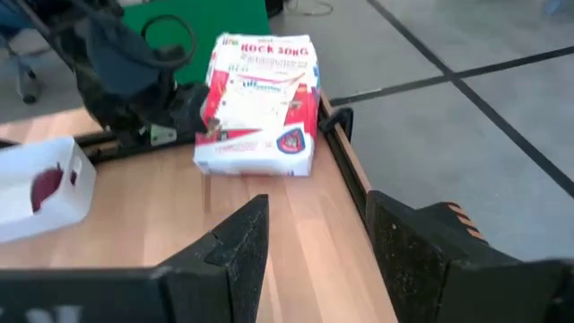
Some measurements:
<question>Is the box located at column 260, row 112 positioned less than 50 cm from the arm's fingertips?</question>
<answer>yes</answer>
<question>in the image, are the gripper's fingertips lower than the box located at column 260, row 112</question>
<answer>yes</answer>
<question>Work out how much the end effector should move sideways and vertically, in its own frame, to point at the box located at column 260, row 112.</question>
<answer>left by 5.6 cm, then down by 4.3 cm</answer>
